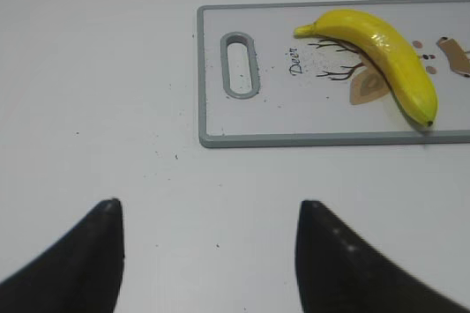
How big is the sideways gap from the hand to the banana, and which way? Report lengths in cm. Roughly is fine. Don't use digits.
right nineteen centimetres
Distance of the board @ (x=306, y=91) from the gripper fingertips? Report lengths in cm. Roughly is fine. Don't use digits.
thirty-six centimetres
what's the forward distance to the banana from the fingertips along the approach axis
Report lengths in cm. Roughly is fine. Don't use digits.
thirty-four centimetres
